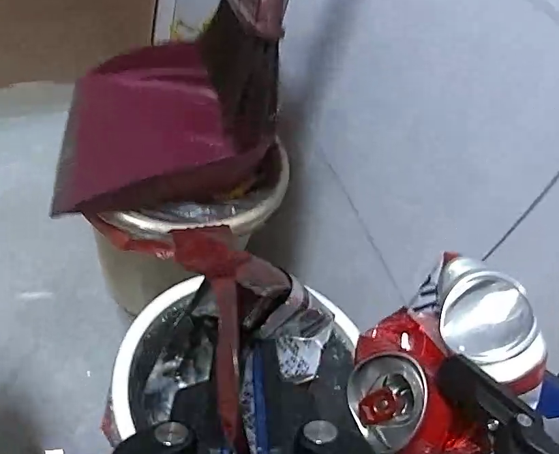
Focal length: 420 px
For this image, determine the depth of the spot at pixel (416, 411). about 16.0 cm
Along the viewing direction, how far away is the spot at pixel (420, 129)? about 37.0 cm
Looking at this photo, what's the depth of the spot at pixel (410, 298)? about 40.6 cm
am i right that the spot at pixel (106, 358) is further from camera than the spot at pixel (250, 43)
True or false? true
